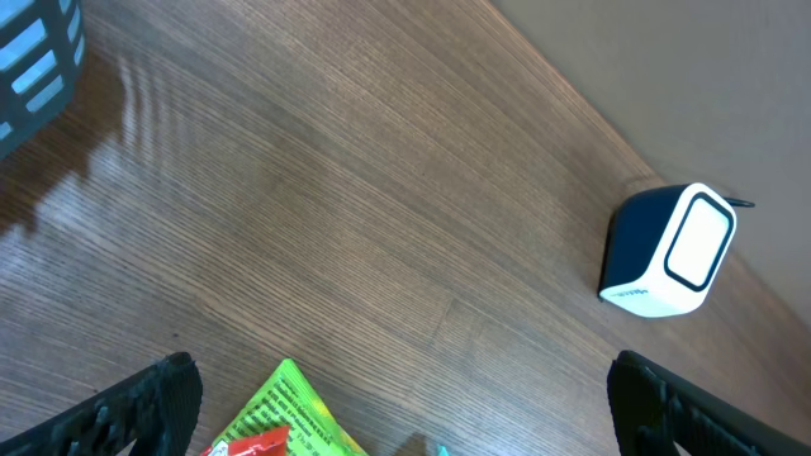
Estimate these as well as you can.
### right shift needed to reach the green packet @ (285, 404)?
no

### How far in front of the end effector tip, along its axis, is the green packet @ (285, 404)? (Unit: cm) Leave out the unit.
9.5

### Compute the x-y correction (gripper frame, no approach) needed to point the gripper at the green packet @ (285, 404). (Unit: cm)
left: 6.8, down: 12.0

